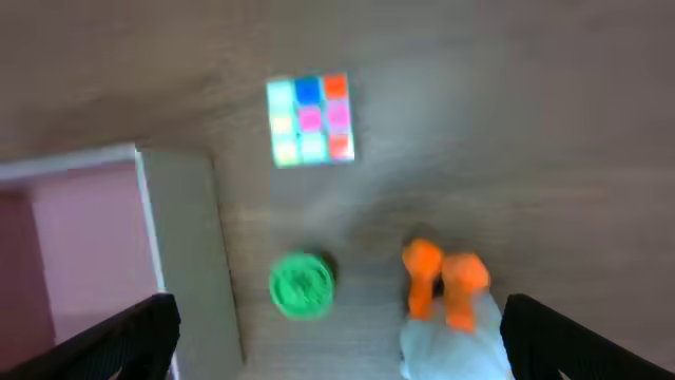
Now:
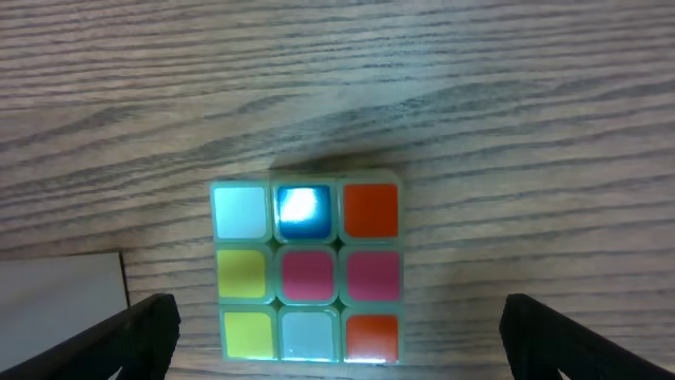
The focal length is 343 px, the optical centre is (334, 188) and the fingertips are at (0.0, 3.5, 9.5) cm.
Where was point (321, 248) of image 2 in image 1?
[315, 107]
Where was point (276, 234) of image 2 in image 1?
[296, 104]
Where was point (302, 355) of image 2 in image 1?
[310, 157]
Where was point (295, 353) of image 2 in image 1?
[307, 157]
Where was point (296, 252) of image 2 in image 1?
[305, 110]
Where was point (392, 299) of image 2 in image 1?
[346, 128]
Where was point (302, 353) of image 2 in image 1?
[310, 156]
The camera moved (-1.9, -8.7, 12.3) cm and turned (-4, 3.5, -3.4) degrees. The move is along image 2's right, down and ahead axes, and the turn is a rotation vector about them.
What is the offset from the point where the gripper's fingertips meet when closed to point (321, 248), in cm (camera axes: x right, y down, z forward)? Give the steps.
In image 1: (315, 107)
Lens distortion: small
Corrected for the turn = (315, 107) rotated by (4, -3.5, 3.4) degrees = (299, 79)
Parallax in y = 79 - 248 = -169 px
Pixels from centre = 79 - 188 = -109 px
Depth = (focal length · move down - pixels from centre · move ahead) / parallax = (343 · (-8.7) - (-109) · 12.3) / (-169) = (-2984.1 - (-1340.7)) / (-169) = -1643.4 / (-169) = 9.7 cm
Right of the camera = (x - centre x) · depth / focal length = (321 - 334) · 9.7 / 343 = -0.4 cm
Down from the camera = (y - centre y) · depth / focal length = (248 - 188) · 9.7 / 343 = 1.7 cm
Offset = (right, down, depth) - fingertips = (-0.4, 1.7, 9.7) - (0.0, 3.5, 9.5) = (-0.4, -1.8, 0.2) cm
Between the fingers? maybe
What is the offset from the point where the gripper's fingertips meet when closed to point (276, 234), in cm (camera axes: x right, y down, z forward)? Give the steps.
In image 1: (296, 104)
Lens distortion: small
Corrected for the turn = (296, 104) rotated by (4, -3.5, 3.4) degrees = (280, 74)
Parallax in y = 74 - 234 = -160 px
Pixels from centre = 74 - 188 = -114 px
Depth = (focal length · move down - pixels from centre · move ahead) / parallax = (343 · (-8.7) - (-114) · 12.3) / (-160) = (-2984.1 - (-1402.2)) / (-160) = -1581.9 / (-160) = 9.9 cm
Right of the camera = (x - centre x) · depth / focal length = (276 - 334) · 9.9 / 343 = -1.7 cm
Down from the camera = (y - centre y) · depth / focal length = (234 - 188) · 9.9 / 343 = 1.3 cm
Offset = (right, down, depth) - fingertips = (-1.7, 1.3, 9.9) - (0.0, 3.5, 9.5) = (-1.7, -2.2, 0.4) cm
Between the fingers? maybe
